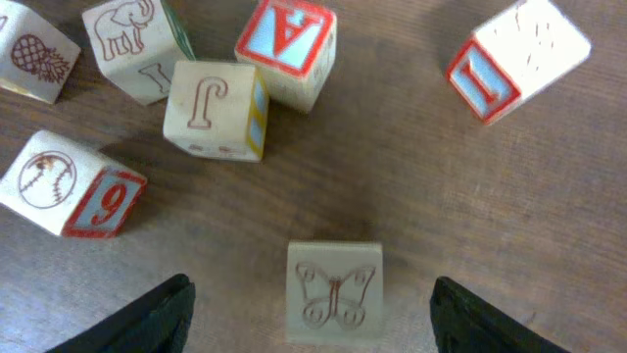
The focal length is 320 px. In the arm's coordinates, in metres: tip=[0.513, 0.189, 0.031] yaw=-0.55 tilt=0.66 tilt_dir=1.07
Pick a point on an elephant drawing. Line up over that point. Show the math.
Elephant drawing: pixel (120, 24)
Where the gripper would land: (310, 289)
Error right in the picture ≈ -0.075 m
Error up in the picture ≈ 0.097 m
Picture right, in the arm's axes = (cos(yaw), sin(yaw)) = (cos(-0.55), sin(-0.55)) = (0.853, -0.523)
Picture up, in the arm's axes = (-sin(yaw), cos(yaw)) = (0.523, 0.853)
Move = error right × picture right + error up × picture up = -0.075 × (0.853, -0.523) + 0.097 × (0.523, 0.853) = (-0.013, 0.122) m
Goal = tip + move = (0.513, 0.189) + (-0.013, 0.122) = (0.500, 0.311) m
Length of the move = √((-0.013)² + 0.122²) = 0.123 m
Already lined up (within 0.02 m)? 0.123 ≥ 0.02, so no
